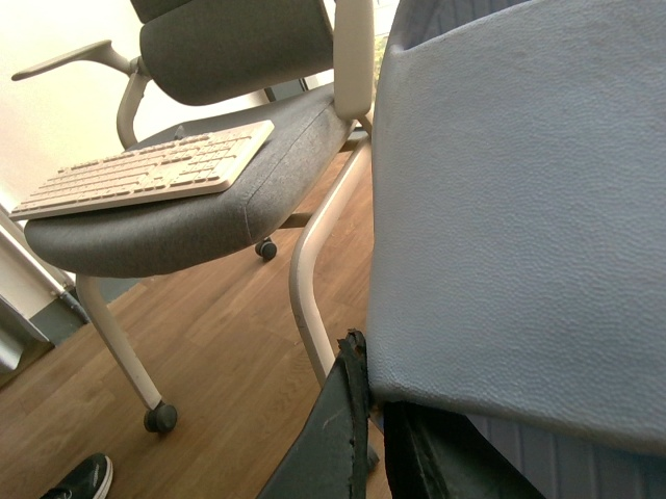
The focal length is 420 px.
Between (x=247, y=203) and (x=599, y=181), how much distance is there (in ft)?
1.304

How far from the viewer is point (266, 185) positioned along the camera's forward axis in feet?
1.494

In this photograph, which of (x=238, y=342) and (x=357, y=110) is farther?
(x=238, y=342)

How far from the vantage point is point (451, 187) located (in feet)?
0.239

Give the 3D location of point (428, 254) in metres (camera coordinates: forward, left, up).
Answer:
(0.074, -0.017, 0.000)

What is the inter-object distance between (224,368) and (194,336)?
0.675 feet

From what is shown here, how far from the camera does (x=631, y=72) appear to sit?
61mm

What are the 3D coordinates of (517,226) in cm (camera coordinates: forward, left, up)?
(6.5, -2.9, 0.5)

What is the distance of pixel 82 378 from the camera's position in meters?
1.133

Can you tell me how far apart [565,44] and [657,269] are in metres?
0.038

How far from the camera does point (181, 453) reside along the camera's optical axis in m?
0.792

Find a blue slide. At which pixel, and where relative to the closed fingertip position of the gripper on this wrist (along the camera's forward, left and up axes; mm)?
[520, 208], offset (-37, -21, 29)

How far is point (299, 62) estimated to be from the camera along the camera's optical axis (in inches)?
28.95

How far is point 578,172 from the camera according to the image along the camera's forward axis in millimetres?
62

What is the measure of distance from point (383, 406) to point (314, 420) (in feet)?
0.056

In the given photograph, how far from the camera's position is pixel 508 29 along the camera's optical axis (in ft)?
0.241

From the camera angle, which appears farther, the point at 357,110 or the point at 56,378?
the point at 56,378
